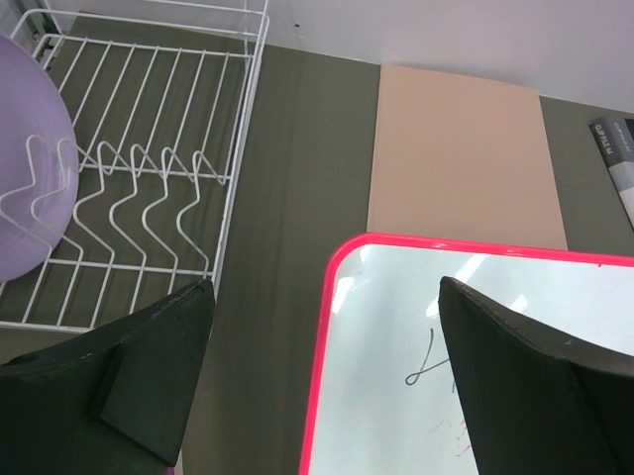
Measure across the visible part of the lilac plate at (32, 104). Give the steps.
Actual span ~ 17.7 cm
Edge pixels: (39, 65), (39, 263)
Apparent span = 263 - 65 = 198 px
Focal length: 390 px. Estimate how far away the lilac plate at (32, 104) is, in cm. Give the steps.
Depth = focal length * actual span / apparent span = 390 * 17.7 / 198 = 34.9 cm
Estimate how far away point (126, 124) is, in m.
0.443
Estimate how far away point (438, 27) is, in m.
0.506
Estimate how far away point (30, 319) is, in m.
0.345
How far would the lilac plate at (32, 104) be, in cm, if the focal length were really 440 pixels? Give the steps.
Depth = focal length * actual span / apparent span = 440 * 17.7 / 198 = 39.3 cm
